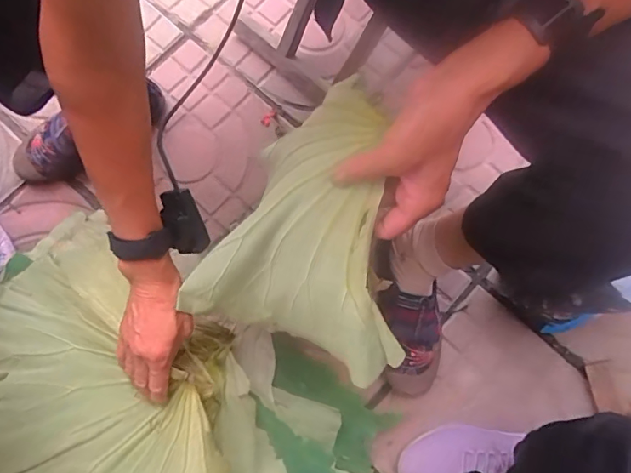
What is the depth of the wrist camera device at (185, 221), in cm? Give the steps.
Edge pixels: (170, 190), (195, 253)
True size ≈ 7.2 cm
Apparent size = √((195 - 170)² + (253 - 190)²) = 68 px
Focal length ≈ 480 px
Depth = focal length × true size / apparent size = 480 × 7.2 / 68 = 50.8 cm
